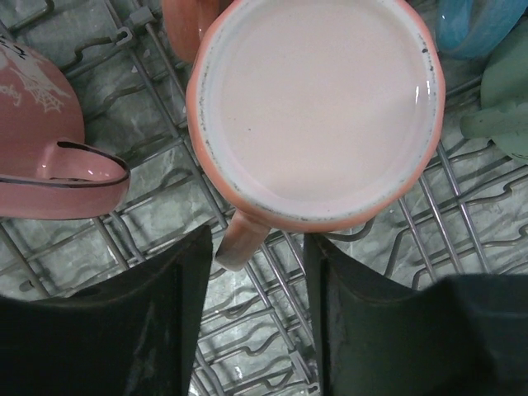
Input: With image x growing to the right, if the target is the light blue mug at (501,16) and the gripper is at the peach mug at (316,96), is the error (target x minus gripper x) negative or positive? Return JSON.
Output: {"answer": "positive"}
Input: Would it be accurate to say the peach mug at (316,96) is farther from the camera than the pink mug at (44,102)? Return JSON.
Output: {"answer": "no"}
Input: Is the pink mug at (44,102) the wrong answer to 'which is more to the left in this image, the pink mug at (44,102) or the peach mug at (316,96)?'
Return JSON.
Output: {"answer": "no"}
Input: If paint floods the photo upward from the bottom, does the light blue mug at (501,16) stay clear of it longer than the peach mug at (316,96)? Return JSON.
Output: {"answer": "yes"}
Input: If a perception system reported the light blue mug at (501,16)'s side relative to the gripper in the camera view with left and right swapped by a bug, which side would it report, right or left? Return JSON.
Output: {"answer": "left"}
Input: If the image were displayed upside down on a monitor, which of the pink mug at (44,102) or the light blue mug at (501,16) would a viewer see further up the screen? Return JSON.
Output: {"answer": "the pink mug"}
